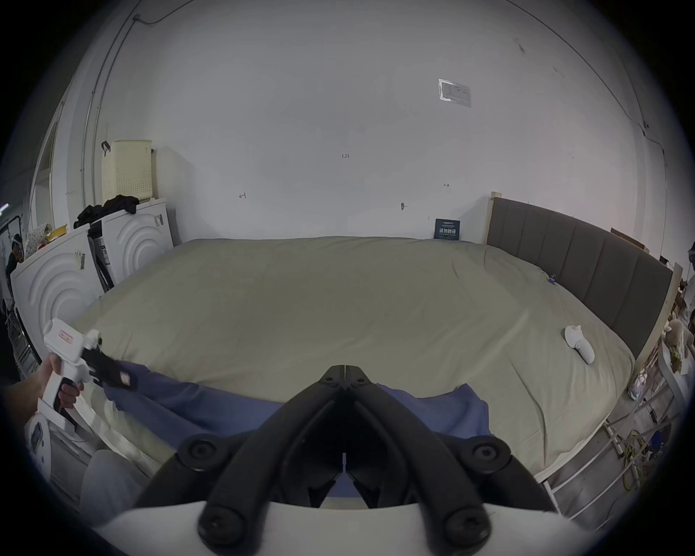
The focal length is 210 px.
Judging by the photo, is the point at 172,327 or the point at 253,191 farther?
the point at 253,191

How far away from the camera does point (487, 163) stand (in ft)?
3.240

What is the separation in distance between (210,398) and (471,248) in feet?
3.910

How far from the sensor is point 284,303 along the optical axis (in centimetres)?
51.2

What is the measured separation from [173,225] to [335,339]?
1.603m

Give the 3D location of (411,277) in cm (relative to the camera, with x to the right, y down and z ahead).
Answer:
(20.9, -0.3, 65.8)

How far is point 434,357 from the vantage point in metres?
0.353

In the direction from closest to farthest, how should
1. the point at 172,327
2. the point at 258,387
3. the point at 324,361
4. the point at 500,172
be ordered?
the point at 258,387 < the point at 324,361 < the point at 172,327 < the point at 500,172

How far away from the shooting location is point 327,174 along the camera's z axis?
42.05 inches

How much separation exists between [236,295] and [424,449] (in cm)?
60.3

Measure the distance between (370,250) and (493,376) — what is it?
2.310 ft

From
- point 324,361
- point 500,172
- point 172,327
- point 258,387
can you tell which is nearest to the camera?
point 258,387

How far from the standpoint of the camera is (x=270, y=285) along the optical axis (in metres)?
0.601

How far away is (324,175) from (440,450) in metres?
1.219

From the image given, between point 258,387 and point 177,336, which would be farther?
point 177,336

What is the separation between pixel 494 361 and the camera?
32.3 cm

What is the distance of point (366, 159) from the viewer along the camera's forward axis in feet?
3.383

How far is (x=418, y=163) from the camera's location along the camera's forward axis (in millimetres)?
1028

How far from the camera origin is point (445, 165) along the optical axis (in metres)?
1.023

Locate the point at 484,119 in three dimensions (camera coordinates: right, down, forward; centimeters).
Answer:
(86.9, -101.1, 85.8)

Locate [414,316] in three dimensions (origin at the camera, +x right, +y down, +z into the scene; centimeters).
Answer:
(15.9, 9.1, 46.9)

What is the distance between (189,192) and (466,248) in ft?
5.883

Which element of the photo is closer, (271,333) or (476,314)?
(271,333)
